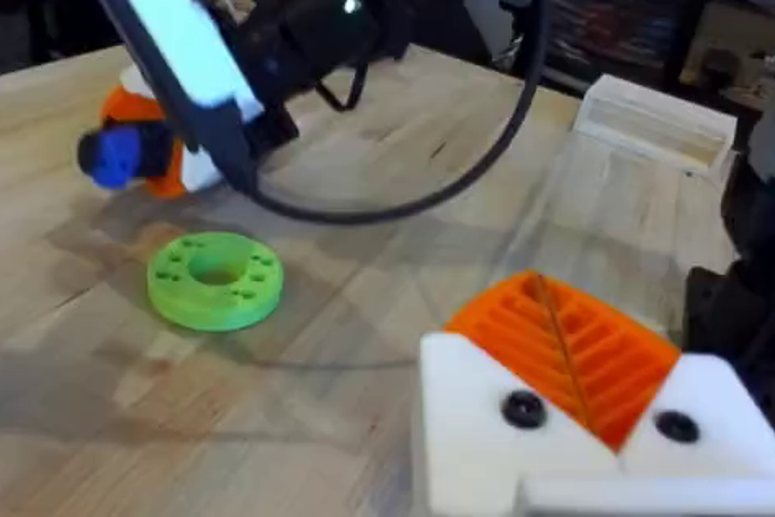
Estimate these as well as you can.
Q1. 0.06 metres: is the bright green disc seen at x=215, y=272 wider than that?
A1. yes

